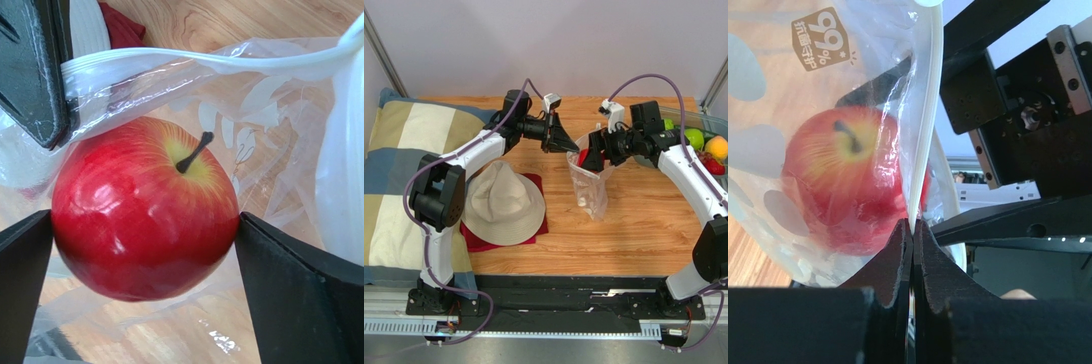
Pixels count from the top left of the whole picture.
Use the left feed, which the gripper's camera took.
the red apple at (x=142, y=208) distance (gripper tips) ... 3.6 centimeters
